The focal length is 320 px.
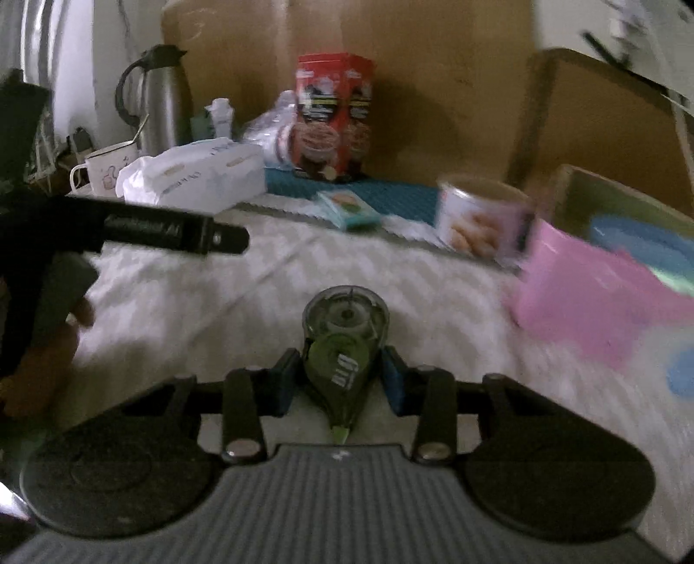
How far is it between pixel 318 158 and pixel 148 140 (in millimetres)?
354

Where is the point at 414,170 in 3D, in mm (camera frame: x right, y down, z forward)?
(122, -173, 487)

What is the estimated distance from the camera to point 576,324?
151mm

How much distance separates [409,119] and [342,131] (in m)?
0.129

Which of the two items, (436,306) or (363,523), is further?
(436,306)

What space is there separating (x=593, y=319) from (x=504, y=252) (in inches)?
4.53

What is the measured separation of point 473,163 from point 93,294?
19.79 inches

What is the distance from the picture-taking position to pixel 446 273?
23.0 cm

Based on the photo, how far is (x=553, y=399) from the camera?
0.133 m

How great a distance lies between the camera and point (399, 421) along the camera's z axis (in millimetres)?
128

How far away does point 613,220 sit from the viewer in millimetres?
231

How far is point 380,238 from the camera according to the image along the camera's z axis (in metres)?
0.278

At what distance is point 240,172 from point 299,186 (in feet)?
0.304

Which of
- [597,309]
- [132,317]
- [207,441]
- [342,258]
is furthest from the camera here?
[342,258]

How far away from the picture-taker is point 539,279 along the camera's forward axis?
163mm

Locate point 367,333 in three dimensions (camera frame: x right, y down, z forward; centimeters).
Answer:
(1.2, 2.3, 13.3)

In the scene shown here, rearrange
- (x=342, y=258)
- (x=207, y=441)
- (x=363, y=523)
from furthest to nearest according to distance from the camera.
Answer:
1. (x=342, y=258)
2. (x=207, y=441)
3. (x=363, y=523)

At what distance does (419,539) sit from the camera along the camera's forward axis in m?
0.035

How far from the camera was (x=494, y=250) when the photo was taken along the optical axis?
247 millimetres

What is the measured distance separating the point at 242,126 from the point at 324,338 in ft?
1.705

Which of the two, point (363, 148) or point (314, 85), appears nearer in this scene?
point (314, 85)

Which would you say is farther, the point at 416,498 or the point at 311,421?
the point at 311,421

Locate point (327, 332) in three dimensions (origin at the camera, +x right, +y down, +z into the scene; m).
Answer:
(-0.004, 0.022, 0.131)
